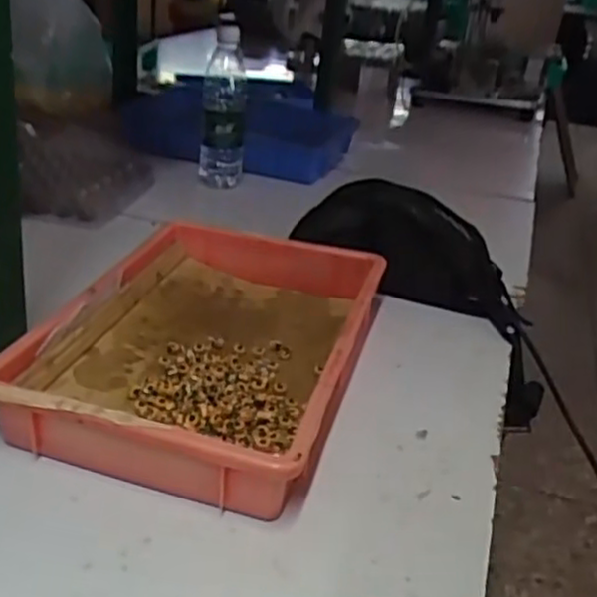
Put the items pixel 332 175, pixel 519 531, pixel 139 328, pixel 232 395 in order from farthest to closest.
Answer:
pixel 519 531
pixel 332 175
pixel 139 328
pixel 232 395

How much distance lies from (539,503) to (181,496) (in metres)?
1.37

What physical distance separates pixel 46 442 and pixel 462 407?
354mm

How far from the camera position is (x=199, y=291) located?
75.3 centimetres

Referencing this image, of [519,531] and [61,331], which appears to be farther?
[519,531]

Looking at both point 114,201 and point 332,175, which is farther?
point 332,175

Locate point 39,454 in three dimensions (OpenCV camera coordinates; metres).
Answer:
(-0.195, 0.117, 0.510)

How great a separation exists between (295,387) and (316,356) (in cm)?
5.6

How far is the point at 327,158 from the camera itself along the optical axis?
4.084ft

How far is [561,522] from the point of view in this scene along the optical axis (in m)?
1.60

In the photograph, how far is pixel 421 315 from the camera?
2.593ft

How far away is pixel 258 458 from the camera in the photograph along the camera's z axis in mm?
443

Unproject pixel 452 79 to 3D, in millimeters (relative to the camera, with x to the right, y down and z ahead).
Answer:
(388, -559, 1907)

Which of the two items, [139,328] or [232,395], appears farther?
[139,328]

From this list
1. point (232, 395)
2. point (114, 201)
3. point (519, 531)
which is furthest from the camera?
point (519, 531)

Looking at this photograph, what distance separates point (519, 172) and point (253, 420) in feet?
3.41

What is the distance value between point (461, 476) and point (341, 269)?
0.29 m

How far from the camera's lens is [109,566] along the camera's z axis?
1.409 feet

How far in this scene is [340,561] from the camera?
46.0 cm

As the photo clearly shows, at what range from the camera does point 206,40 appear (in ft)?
7.98

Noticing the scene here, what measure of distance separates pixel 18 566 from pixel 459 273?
1.787 ft

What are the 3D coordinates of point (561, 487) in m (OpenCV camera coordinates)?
(0.631, 0.457, 1.760)

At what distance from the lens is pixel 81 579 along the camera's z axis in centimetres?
41.9
